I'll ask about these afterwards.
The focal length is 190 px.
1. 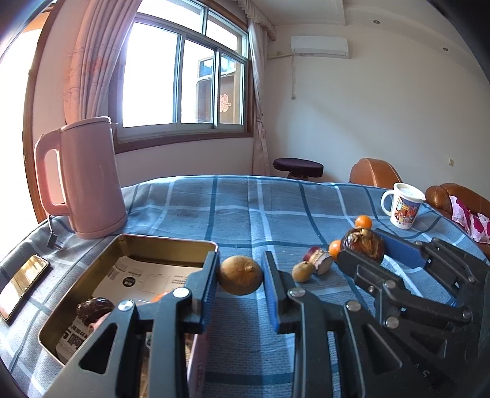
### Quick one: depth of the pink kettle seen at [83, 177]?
Roughly 25.1 cm from the viewpoint.

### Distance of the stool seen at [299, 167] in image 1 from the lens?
It's roughly 193.8 cm from the lens.

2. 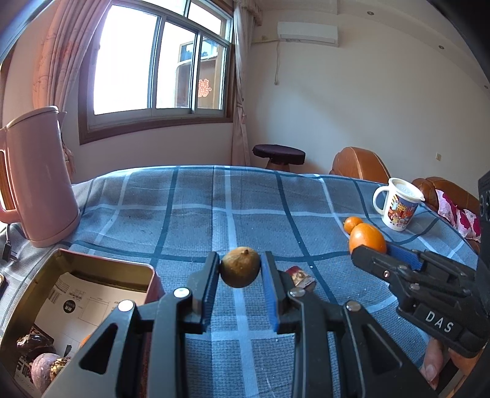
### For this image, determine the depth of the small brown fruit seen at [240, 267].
It's 11.1 cm away.

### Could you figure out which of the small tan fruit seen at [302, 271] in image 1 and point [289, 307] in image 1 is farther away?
The small tan fruit seen at [302, 271] in image 1 sits farther back.

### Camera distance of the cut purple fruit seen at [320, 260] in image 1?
Around 22.0 cm.

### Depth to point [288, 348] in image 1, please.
Roughly 13.4 cm.

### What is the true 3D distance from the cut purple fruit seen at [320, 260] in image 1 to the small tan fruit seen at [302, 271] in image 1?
Straight line: 2.9 cm.

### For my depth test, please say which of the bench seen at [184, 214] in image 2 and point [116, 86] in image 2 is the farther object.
Point [116, 86] in image 2, by depth.

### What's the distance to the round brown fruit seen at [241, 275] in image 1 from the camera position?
Roughly 9.9 cm from the viewpoint.

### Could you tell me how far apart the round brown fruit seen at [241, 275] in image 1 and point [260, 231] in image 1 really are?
Straight line: 22.4 cm.

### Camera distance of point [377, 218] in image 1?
Looks like 38.9 cm.

